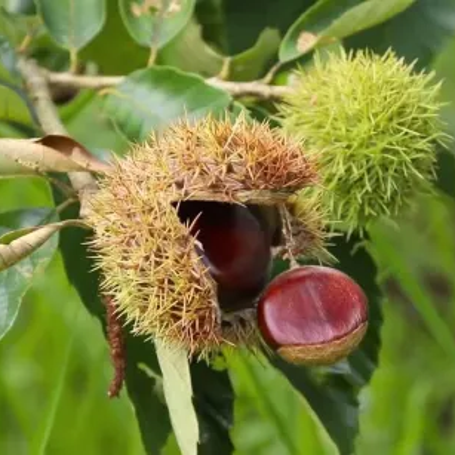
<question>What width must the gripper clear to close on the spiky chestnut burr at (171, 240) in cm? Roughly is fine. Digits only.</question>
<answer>6</answer>
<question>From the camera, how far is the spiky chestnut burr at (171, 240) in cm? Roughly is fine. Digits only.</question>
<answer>38</answer>
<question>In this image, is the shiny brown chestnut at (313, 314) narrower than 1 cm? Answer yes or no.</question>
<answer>no</answer>
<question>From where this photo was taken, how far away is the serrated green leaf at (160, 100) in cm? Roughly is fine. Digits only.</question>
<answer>44</answer>
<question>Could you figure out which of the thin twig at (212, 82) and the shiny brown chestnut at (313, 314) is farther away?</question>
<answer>thin twig</answer>
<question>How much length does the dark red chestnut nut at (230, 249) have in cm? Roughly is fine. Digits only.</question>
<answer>3</answer>
